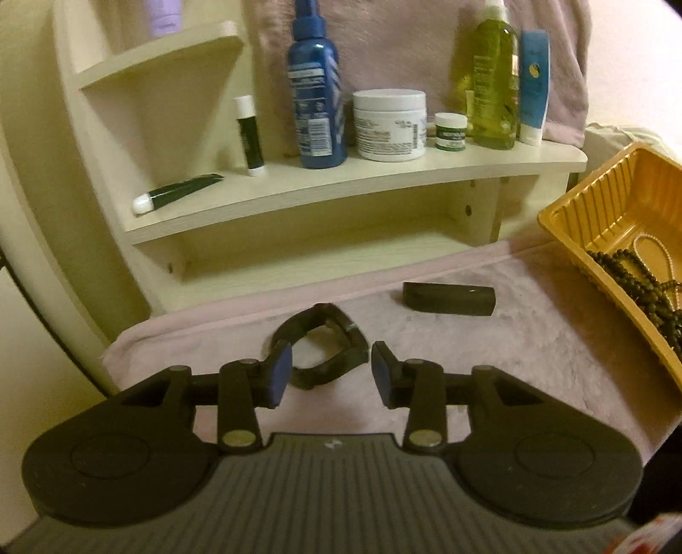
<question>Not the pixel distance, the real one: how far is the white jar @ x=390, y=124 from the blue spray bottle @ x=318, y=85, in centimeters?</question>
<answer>About 6.4 cm</answer>
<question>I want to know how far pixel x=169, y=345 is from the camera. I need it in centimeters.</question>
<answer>About 23.2 cm</answer>
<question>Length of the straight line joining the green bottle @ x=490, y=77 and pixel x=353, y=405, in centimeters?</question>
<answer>About 30.3 cm</answer>
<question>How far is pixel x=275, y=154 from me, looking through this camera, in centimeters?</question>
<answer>About 28.1 cm</answer>
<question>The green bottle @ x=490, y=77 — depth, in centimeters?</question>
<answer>About 23.0 cm</answer>
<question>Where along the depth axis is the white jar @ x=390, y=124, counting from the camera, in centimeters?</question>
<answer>About 22.9 cm</answer>
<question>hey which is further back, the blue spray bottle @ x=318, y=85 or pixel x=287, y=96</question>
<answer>Pixel x=287, y=96</answer>
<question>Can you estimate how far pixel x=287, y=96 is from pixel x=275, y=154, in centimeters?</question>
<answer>About 5.9 cm</answer>
